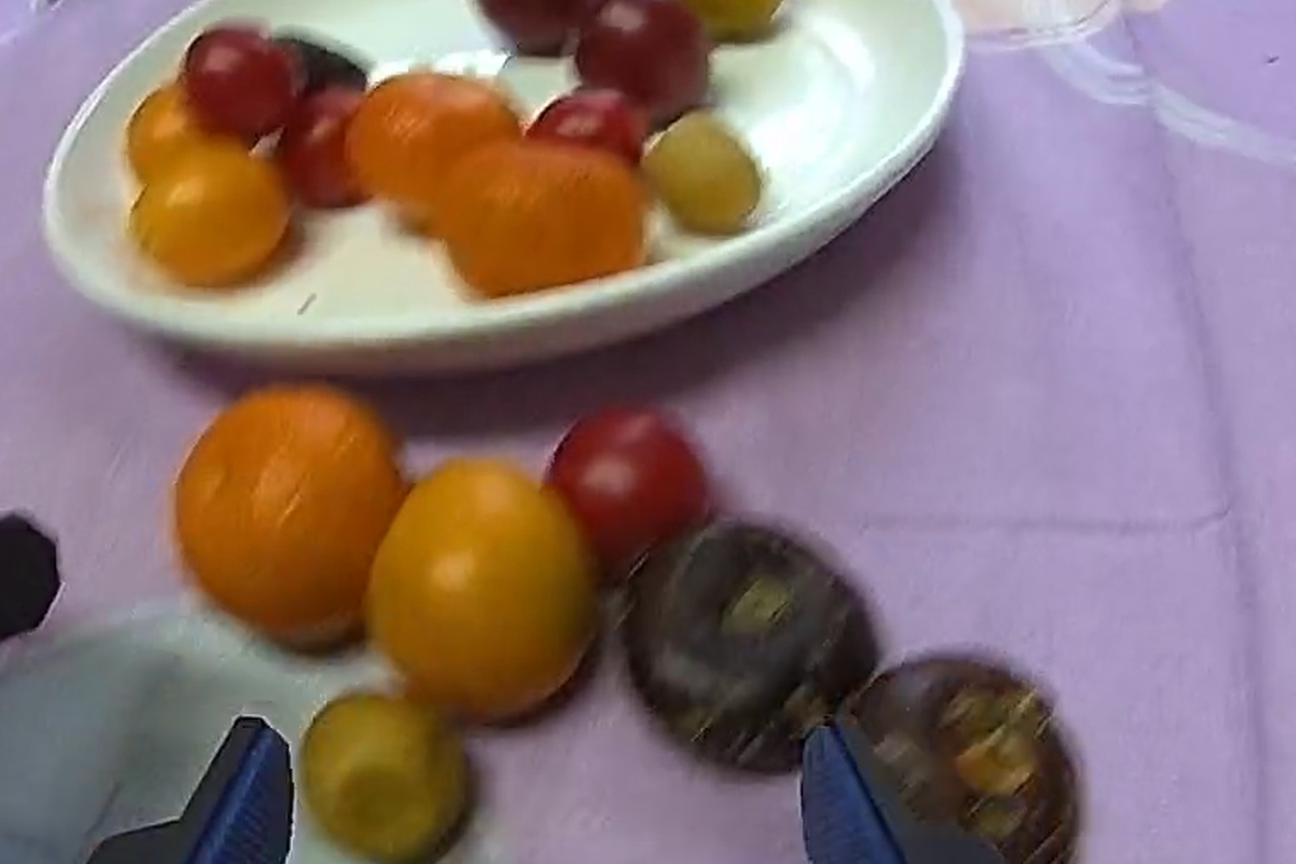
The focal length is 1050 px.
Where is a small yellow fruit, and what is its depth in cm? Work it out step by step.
Location: (378, 759)
Edges: (384, 694), (384, 863)
Size in pixels = 863 - 694 = 169 px
True size ~ 2.6 cm
Distance from the camera = focal length * true size / size in pixels = 1050 * 2.6 / 169 = 16.2 cm
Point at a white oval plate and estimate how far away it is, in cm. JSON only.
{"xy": [842, 99], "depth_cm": 26.4}
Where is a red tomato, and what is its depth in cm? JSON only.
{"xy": [237, 77], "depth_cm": 24.1}
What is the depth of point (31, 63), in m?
0.406
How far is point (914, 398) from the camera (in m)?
0.206
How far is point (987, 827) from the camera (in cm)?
13.0
